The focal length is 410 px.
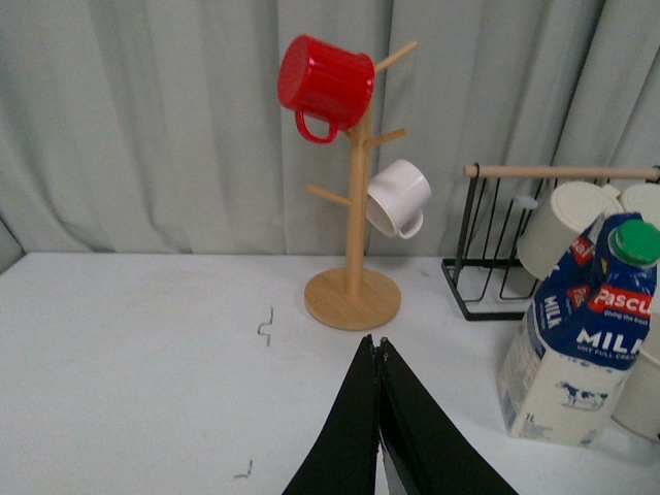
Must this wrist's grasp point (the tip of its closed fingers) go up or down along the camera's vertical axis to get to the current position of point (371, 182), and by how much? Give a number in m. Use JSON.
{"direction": "up", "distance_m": 0.106}

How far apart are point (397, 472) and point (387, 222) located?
43.2 centimetres

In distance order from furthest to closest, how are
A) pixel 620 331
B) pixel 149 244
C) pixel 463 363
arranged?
pixel 149 244 → pixel 463 363 → pixel 620 331

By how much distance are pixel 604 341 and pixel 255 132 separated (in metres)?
0.42

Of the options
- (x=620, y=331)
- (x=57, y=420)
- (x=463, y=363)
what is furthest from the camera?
(x=463, y=363)

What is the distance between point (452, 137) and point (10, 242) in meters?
0.66

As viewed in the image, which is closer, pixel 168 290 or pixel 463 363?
pixel 463 363

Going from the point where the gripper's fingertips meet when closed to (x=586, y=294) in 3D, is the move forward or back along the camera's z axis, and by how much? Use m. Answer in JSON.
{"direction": "forward", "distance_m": 0.220}

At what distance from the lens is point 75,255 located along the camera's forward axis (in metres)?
0.64

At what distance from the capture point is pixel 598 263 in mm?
308

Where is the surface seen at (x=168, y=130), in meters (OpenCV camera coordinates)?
(-0.198, -0.151, 0.503)

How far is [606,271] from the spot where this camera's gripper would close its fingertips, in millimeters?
260

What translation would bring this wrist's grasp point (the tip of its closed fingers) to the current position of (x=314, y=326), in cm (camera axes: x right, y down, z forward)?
(-2.8, 6.7, 40.2)

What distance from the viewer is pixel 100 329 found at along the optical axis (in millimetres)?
494

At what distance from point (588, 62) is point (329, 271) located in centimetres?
40.6

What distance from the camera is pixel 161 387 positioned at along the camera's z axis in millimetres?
422

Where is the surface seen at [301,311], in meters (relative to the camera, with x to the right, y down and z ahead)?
(-0.036, 0.075, 0.529)

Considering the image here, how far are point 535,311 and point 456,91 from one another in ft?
0.91

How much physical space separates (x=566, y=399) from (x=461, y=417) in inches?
3.99

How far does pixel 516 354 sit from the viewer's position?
1.249 ft

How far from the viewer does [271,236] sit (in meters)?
0.62

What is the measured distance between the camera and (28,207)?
583mm

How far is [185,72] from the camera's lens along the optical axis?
46.5cm

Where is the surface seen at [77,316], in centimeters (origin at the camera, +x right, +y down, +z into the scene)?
(-31.8, 7.9, 51.5)

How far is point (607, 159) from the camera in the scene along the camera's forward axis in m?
0.55

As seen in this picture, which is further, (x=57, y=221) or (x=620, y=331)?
(x=57, y=221)

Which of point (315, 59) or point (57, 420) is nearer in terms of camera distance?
point (315, 59)
